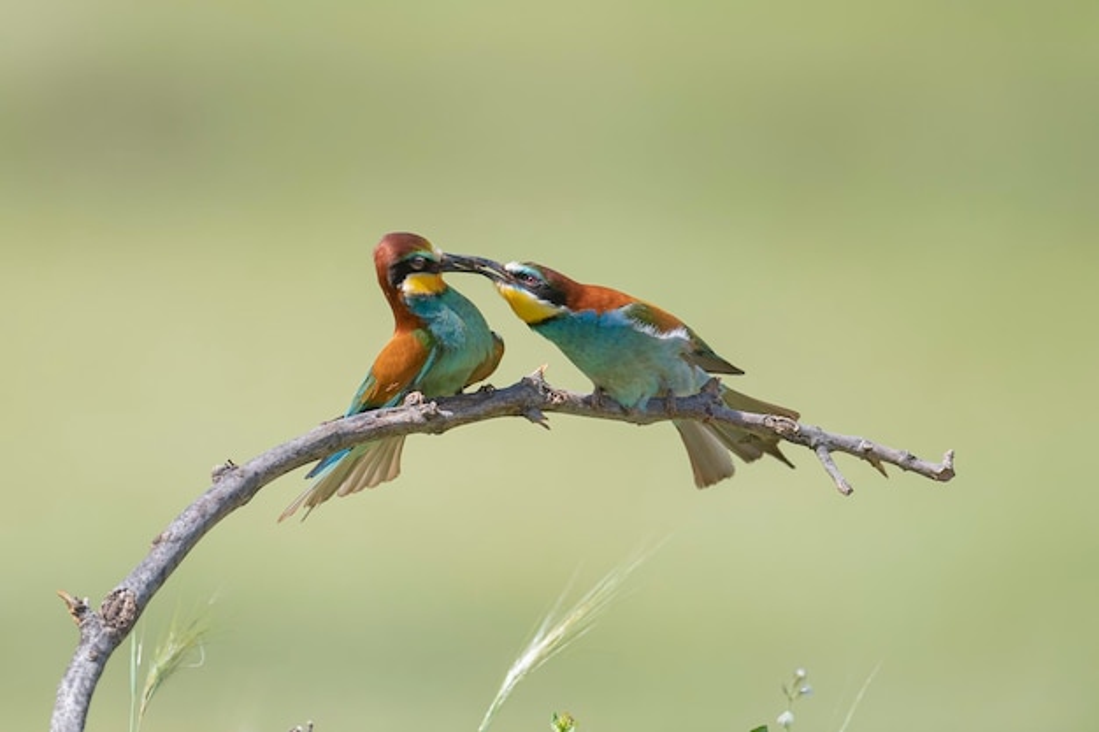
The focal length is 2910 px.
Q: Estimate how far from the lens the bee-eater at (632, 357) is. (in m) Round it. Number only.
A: 1.8
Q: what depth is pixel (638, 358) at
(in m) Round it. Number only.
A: 1.8
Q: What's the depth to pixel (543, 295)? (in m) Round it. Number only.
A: 1.8
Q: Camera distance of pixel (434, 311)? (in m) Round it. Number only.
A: 1.9
